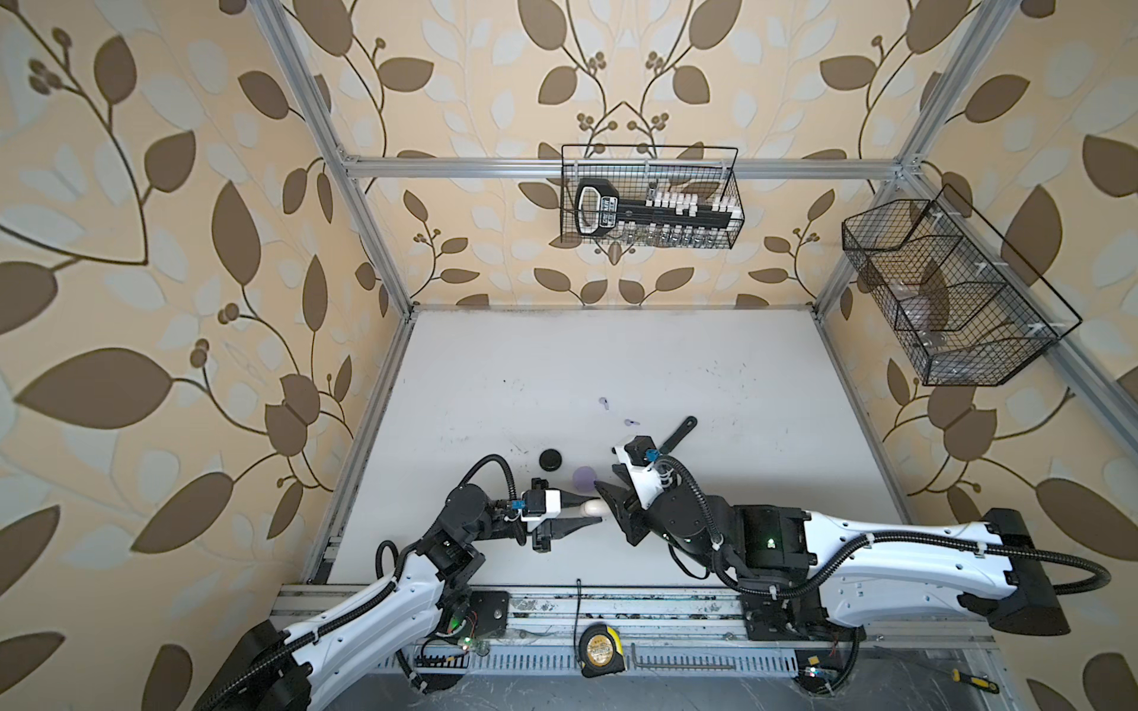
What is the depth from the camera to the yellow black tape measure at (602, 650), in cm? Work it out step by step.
Physical span ≈ 7.4 cm
Edge pixels: (578, 650), (625, 650)
Apparent span = 625 − 578 = 47 px
Focal length ≈ 440 px
Distance = focal length × physical span ÷ apparent span = 440 × 7.4 ÷ 47 = 69.3 cm
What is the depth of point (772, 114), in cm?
86.4
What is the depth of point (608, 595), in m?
0.780
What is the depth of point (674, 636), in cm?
74.0
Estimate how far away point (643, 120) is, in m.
0.875
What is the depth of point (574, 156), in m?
0.922
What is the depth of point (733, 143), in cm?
90.3
